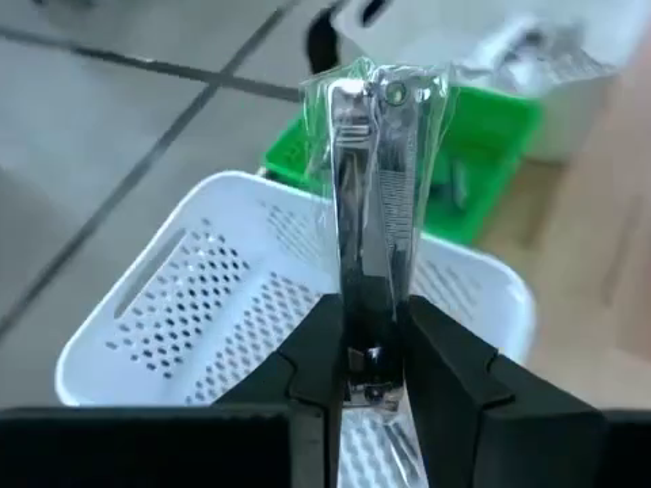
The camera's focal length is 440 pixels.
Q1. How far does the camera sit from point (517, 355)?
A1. 0.17 m

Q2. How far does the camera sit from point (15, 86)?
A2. 2.56 m

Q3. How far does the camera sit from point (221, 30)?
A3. 2.30 m

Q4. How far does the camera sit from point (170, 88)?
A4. 2.14 m

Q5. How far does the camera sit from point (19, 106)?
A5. 2.41 m

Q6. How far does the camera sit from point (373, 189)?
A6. 0.09 m

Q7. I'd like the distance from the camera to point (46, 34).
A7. 2.84 m

